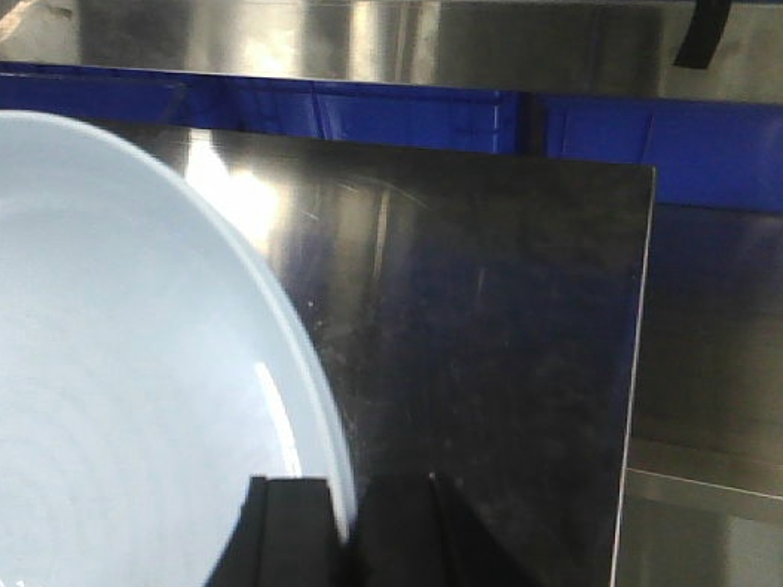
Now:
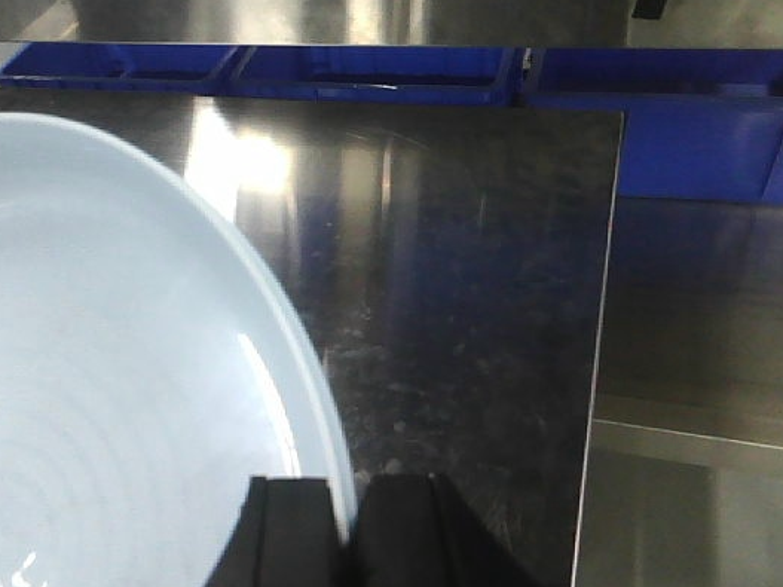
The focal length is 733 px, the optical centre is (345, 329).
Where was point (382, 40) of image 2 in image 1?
[378, 77]
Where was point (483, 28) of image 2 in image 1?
[497, 69]
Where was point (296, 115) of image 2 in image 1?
[283, 153]
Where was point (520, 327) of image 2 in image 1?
[534, 454]
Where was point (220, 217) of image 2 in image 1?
moved
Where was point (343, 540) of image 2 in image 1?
on the gripper
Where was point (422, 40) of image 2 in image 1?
[426, 78]
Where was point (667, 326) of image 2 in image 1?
[686, 354]
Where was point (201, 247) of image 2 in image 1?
moved
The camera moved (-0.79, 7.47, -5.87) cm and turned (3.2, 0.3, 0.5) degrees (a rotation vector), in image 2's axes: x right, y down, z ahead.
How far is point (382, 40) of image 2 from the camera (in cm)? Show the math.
In image 1: (378, 77)
Lens distortion: small
Without the rotation = (378, 77) rotated by (-3.2, -0.3, -0.5) degrees = (372, 122)
Parallax in y = 122 − 40 = 82 px
Pixels from centre = 122 − 329 = -207 px
Depth = (focal length × move down − pixels from centre × move ahead) / parallax = (733 × 7.47 − (-207) × (-5.87)) / 82 = (5475.51 − 1215.09) / 82 = 4260.42 / 82 = 52.0 cm
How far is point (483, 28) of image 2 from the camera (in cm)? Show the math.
In image 1: (497, 69)
Lens distortion: small
Without the rotation = (497, 69) rotated by (-3.2, -0.3, -0.5) degrees = (488, 113)
Parallax in y = 113 − 28 = 85 px
Pixels from centre = 113 − 329 = -216 px
Depth = (focal length × move down − pixels from centre × move ahead) / parallax = (733 × 7.47 − (-216) × (-5.87)) / 85 = (5475.51 − 1267.92) / 85 = 4207.59 / 85 = 49.5 cm
